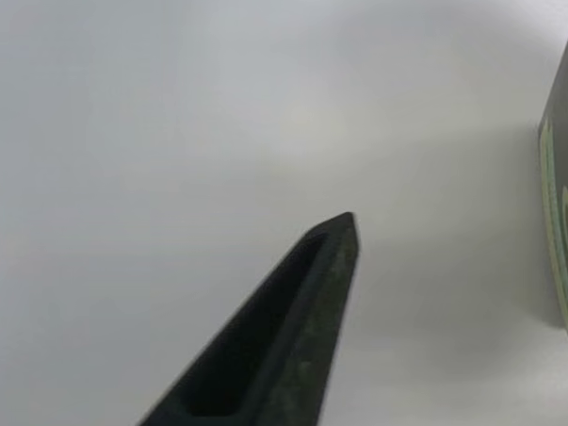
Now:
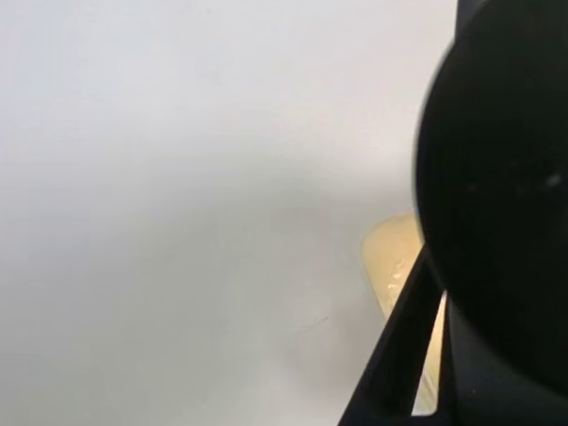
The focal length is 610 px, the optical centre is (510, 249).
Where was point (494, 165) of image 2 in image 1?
moved
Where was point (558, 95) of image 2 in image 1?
moved
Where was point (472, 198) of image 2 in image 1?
moved
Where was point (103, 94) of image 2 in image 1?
[314, 69]
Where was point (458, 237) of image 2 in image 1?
moved
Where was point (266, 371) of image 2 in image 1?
out of view
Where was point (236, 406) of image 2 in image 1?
out of view
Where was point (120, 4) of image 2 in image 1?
out of view
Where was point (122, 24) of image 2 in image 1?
out of view
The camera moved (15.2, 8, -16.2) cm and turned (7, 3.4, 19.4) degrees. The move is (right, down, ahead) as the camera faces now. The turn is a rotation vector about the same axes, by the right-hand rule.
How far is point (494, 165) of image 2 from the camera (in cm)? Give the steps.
In image 1: it moved, so can't triangulate
Estimated depth: about 8.7 cm
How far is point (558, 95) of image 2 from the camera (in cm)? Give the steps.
In image 1: it moved, so can't triangulate
Estimated depth: about 8.7 cm
